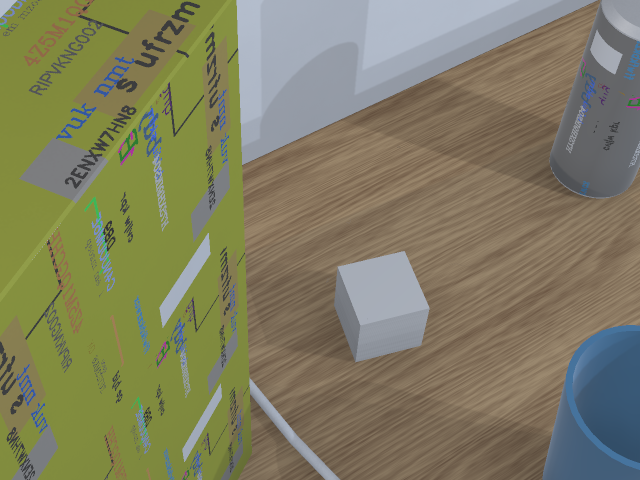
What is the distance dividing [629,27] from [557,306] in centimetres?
15.8

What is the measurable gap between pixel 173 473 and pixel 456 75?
382mm

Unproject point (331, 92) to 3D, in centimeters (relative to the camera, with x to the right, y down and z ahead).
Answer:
(0.8, -10.2, 71.9)

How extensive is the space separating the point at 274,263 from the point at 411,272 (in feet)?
0.288

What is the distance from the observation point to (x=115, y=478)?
0.339 metres

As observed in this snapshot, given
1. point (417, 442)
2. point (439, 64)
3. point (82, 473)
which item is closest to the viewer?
point (82, 473)

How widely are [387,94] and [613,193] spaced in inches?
7.92

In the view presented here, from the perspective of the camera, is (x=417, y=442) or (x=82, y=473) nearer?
(x=82, y=473)

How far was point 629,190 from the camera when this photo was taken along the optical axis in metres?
0.638

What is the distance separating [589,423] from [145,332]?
28.2 cm

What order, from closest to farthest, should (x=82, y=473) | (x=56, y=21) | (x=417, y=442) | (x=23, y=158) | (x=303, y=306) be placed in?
(x=23, y=158) < (x=56, y=21) < (x=82, y=473) < (x=417, y=442) < (x=303, y=306)

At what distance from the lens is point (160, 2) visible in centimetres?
28.1

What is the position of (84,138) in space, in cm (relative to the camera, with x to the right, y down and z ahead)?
(-5.7, -2.5, 25.2)

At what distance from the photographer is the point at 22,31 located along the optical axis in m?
0.273

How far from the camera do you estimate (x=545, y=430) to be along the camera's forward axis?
1.770 feet

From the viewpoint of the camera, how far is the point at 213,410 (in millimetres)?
424

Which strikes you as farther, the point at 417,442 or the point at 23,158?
the point at 417,442

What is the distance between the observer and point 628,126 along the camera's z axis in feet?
1.891

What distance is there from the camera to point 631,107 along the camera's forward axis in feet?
1.851

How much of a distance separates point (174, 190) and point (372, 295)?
25.7cm

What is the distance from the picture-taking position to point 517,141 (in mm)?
658

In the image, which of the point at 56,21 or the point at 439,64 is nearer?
the point at 56,21

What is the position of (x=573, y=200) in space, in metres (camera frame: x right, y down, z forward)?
(0.154, -0.024, 0.632)
